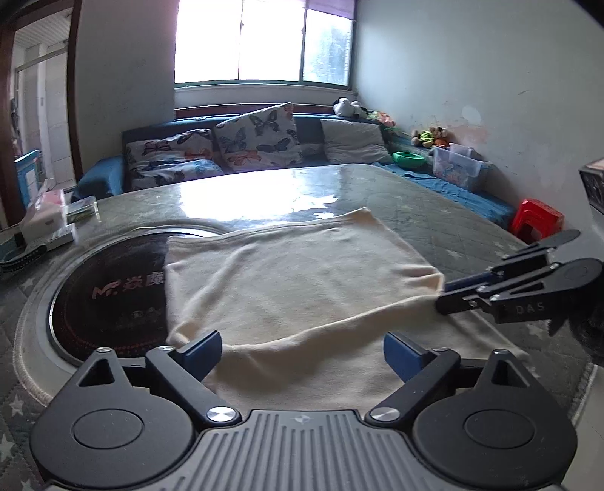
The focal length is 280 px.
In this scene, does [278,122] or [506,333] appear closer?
[506,333]

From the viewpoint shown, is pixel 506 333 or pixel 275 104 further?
pixel 275 104

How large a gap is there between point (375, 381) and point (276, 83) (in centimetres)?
310.2

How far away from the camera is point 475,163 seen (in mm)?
1665

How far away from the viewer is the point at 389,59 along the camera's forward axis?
2.249 metres

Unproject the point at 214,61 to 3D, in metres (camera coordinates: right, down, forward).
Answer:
(-0.886, -2.023, 2.133)

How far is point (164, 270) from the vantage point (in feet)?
0.905

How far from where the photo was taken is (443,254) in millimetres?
347

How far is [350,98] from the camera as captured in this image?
9.439ft

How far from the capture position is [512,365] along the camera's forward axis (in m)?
0.068

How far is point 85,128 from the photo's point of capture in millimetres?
1364

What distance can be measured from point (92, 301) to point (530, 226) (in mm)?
2002

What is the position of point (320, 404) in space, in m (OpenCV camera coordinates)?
(0.010, 0.087, 0.161)

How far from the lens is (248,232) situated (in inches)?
14.00

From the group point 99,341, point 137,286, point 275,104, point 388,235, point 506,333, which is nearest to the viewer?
point 99,341

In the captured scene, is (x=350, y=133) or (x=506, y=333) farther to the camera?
(x=350, y=133)

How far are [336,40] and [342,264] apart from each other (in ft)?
11.347

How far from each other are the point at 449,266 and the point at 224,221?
1.025 ft

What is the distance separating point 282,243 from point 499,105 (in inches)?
88.10

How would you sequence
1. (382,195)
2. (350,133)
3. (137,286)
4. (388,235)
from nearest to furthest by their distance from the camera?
(137,286) < (388,235) < (382,195) < (350,133)

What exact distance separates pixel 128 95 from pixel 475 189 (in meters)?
2.631

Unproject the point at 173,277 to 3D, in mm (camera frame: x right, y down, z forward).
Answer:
(-134, 12, 267)

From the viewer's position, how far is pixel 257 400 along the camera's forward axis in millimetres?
154
